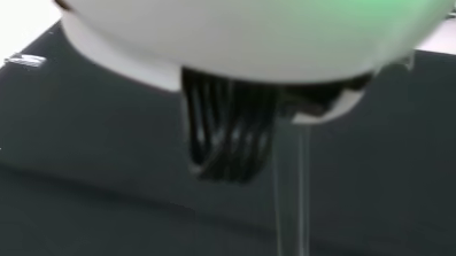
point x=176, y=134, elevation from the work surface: 0.00 m
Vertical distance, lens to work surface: 0.39 m
